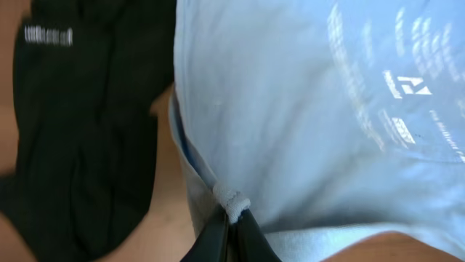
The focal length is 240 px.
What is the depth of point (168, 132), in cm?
40.0
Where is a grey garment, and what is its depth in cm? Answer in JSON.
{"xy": [320, 91], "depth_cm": 34.3}
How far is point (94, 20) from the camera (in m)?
0.353
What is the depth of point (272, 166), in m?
0.323
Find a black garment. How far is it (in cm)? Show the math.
Position in the image: (89, 83)
Endpoints: (17, 120), (156, 136)
Apparent size = √((156 − 17)² + (136 − 120)²) = 140 px
True size ≈ 21.1 cm
Depth = focal length × true size ÷ apparent size = 240 × 21.1 ÷ 140 = 36.2 cm
